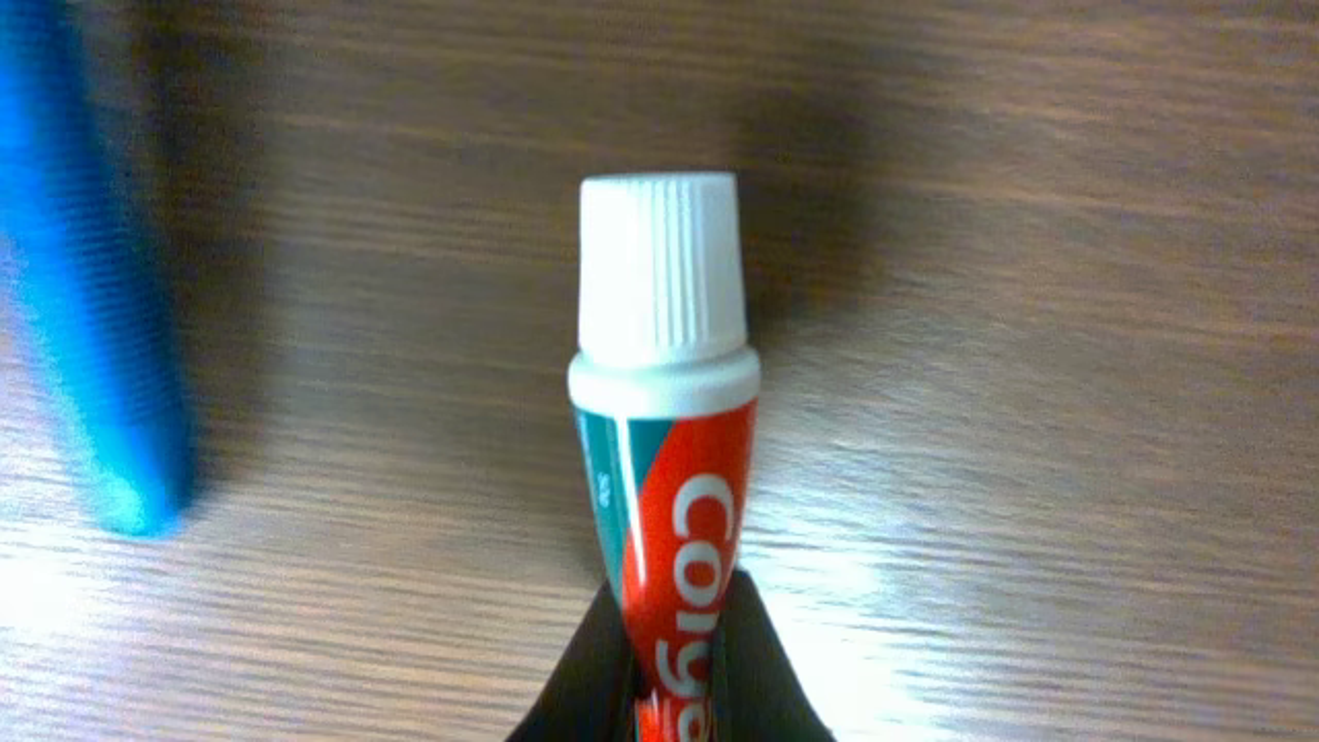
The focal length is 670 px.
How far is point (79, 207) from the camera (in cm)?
7.7
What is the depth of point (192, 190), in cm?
9.1
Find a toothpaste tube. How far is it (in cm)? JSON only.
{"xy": [666, 363], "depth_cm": 6.9}
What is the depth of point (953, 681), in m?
0.108
